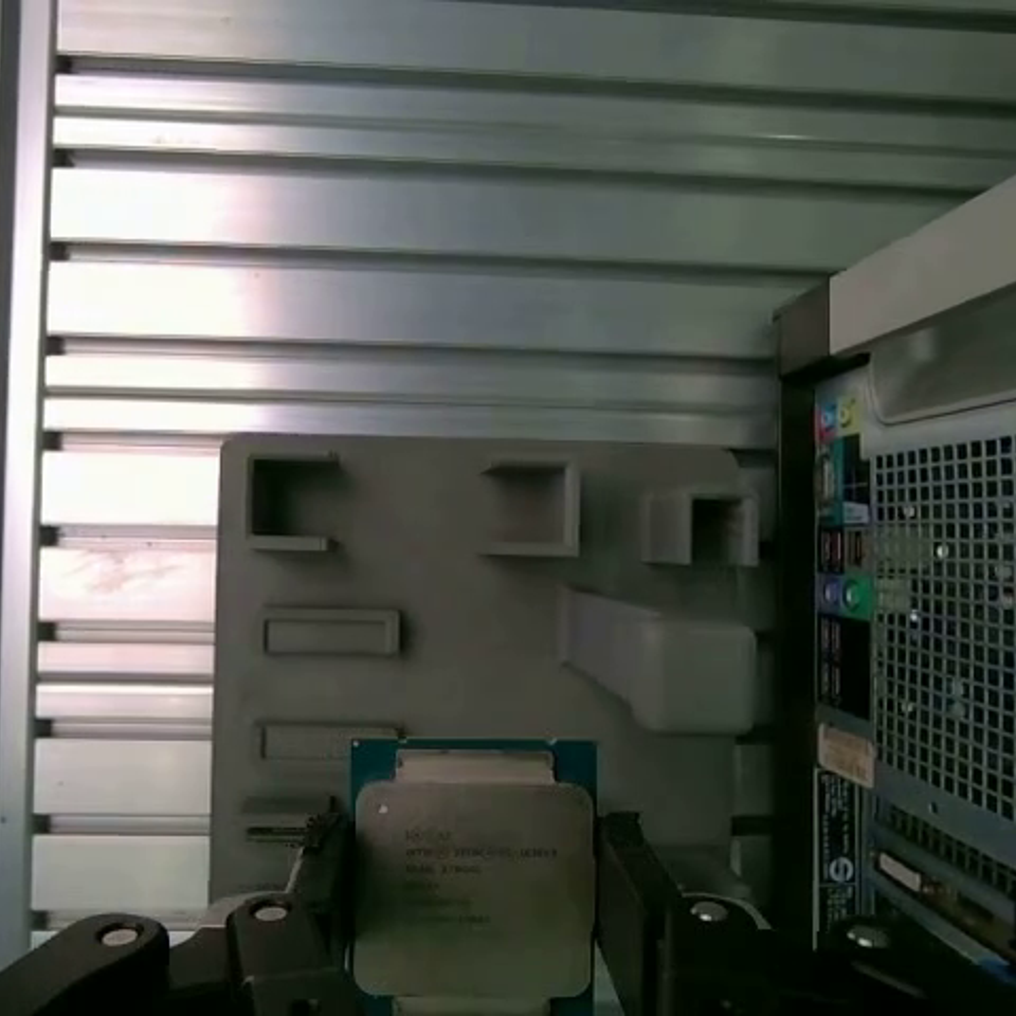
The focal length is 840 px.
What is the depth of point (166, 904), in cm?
34.6
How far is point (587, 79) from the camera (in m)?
0.363
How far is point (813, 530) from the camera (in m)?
0.344
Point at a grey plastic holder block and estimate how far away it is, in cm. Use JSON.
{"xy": [684, 676], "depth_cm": 21.2}
